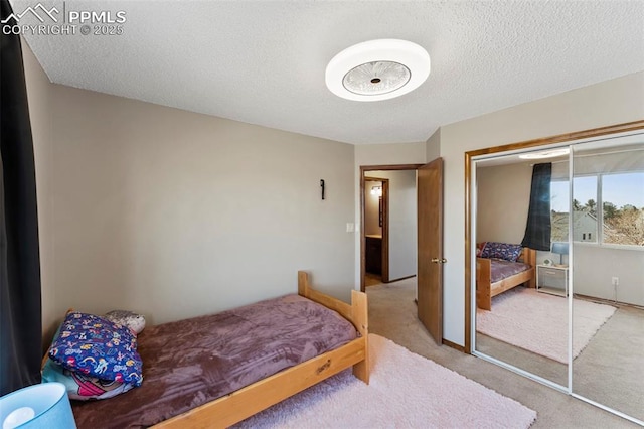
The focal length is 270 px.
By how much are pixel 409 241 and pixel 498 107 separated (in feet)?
12.0

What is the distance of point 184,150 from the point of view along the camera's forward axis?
7.93 ft

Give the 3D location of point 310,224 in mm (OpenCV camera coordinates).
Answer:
(-140, 116, 3279)

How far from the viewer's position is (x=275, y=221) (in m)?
2.98

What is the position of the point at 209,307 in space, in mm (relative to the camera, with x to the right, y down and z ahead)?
(-1050, 871, 2531)

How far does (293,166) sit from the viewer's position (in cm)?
313

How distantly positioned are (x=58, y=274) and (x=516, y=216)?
397 centimetres

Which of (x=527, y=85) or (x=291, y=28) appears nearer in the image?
(x=291, y=28)

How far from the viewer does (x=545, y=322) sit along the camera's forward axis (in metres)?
2.67

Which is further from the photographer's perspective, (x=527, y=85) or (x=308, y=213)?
(x=308, y=213)

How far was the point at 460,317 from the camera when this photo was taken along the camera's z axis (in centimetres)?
276

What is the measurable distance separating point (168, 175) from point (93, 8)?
1301 mm

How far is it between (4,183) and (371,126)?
2685 mm

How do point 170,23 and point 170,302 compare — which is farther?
point 170,302

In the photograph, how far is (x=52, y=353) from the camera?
4.17 feet

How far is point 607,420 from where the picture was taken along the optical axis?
1.82m

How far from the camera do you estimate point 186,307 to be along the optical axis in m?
2.41

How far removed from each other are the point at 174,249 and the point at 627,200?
362cm

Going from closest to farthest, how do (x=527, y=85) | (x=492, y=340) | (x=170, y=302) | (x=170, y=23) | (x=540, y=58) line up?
1. (x=170, y=23)
2. (x=540, y=58)
3. (x=527, y=85)
4. (x=170, y=302)
5. (x=492, y=340)

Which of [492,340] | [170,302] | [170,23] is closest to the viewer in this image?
[170,23]

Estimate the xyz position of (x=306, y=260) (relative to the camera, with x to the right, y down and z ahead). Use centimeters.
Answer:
(-19, 55, 323)

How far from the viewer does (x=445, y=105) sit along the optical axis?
2.32m

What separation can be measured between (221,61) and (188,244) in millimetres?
1548
